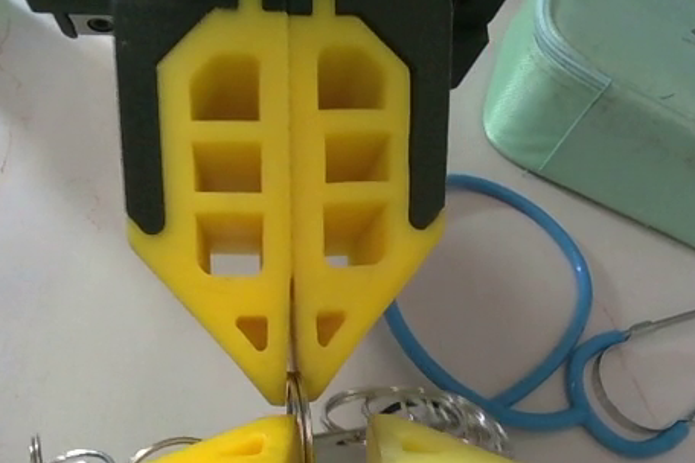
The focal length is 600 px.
If you stood in front of the camera looking at it, would the pale green box near <653, 87> be on your right? no
Suppose the blue stethoscope stays put and the gripper edges left from the camera's view. Does the gap between them shrink? no
For the blue stethoscope to come late in a sideways sweep across the picture, which side should the sweep start on, left or right? left
